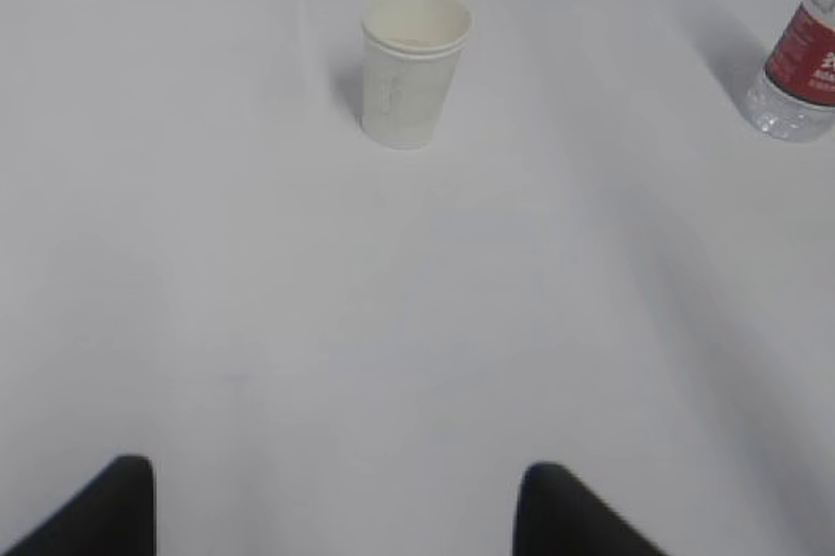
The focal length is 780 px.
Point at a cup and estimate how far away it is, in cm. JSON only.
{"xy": [415, 26], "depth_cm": 51.5}
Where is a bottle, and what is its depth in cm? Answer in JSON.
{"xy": [791, 97], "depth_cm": 53.2}
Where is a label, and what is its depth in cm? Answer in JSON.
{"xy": [800, 63], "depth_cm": 51.6}
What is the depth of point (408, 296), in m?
0.442
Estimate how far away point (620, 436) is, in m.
0.391
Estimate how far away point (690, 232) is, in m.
0.491
